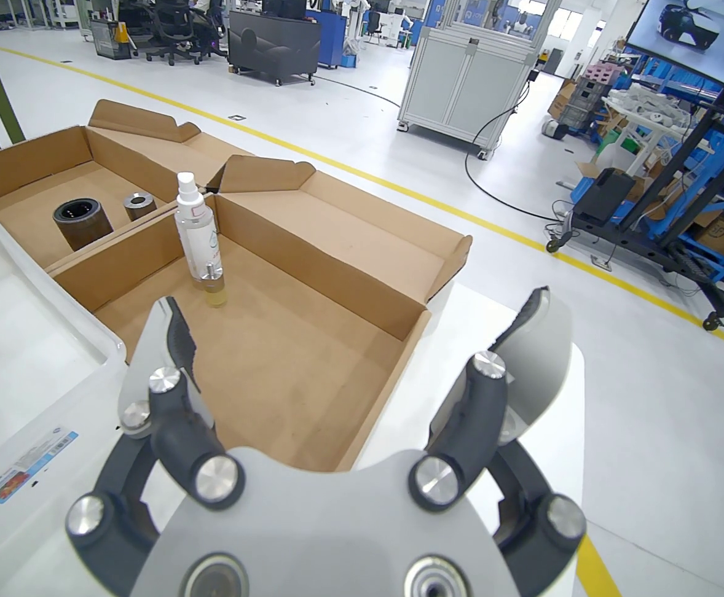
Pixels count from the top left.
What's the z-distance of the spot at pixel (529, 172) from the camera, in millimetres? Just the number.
2655

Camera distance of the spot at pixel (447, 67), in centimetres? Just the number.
235.2

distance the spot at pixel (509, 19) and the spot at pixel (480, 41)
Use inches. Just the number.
28.2

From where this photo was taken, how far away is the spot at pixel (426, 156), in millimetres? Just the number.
2422

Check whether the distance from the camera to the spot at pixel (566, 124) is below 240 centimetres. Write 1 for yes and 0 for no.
0

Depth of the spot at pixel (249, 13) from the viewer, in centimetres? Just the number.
263.7

